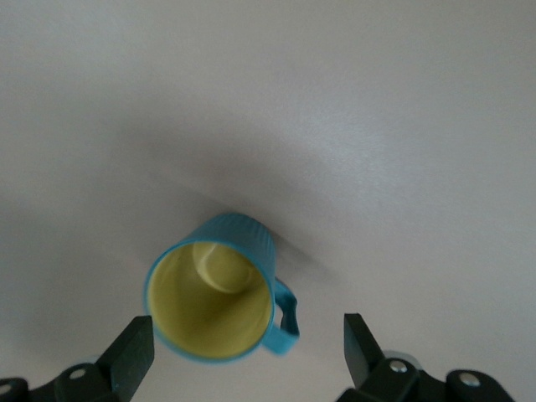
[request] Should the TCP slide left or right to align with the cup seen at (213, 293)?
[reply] It's left for the cup seen at (213, 293).
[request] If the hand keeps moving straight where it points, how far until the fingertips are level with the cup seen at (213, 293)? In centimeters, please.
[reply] 11.3 centimeters along the approach axis.
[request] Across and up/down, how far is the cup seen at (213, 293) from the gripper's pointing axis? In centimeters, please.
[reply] It's 3.7 centimeters left and 3.2 centimeters down.
